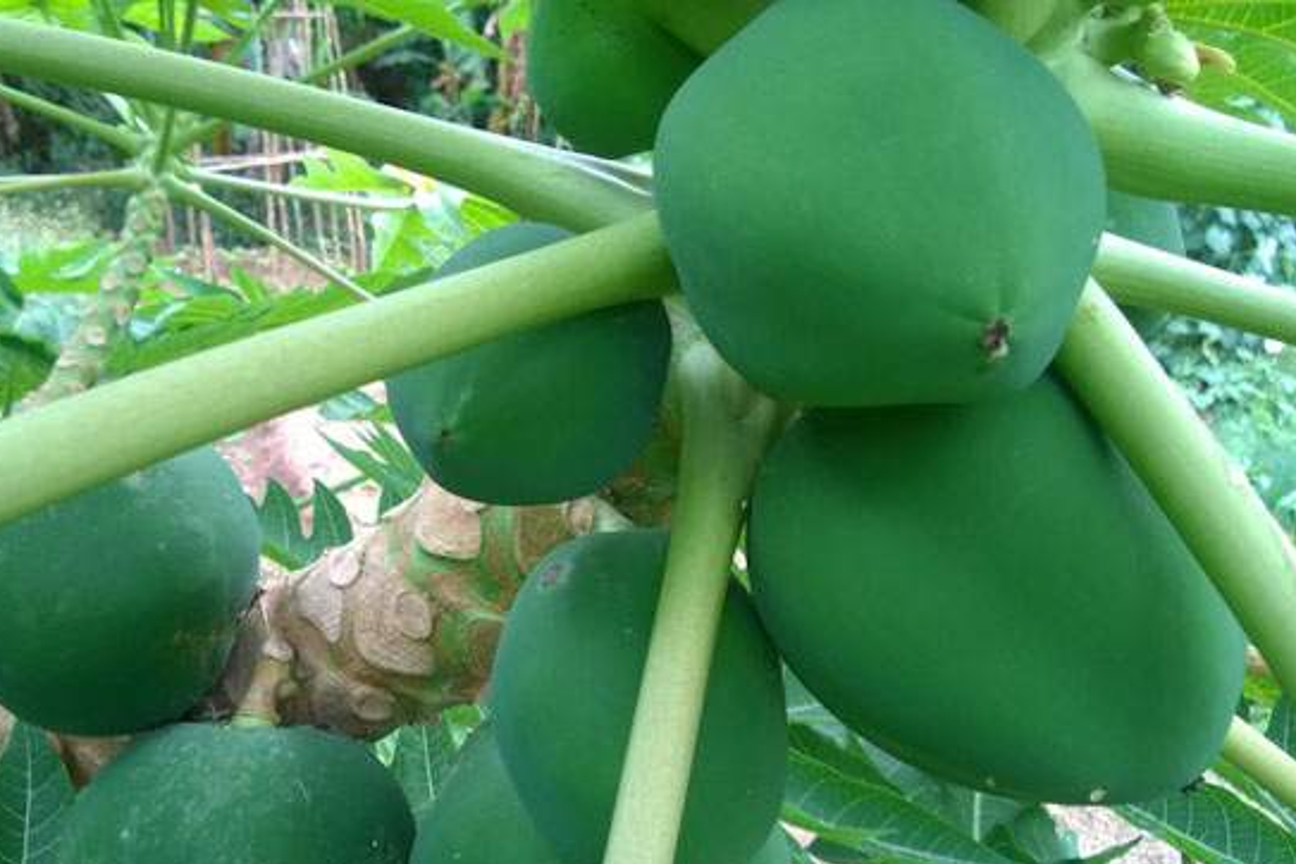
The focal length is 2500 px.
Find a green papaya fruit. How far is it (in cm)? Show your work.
Pixel: (991, 600)
Opposite edges: (767, 461), (1220, 733)
Size in pixels = sqrt((1220 - 767)^2 + (733 - 461)^2) = 528 px
Actual size: about 18.0 cm
Depth = focal length * actual size / size in pixels = 2500 * 18.0 / 528 = 85.2 cm
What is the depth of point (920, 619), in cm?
84.8
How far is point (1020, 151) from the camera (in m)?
0.790
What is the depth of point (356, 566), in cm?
110.9
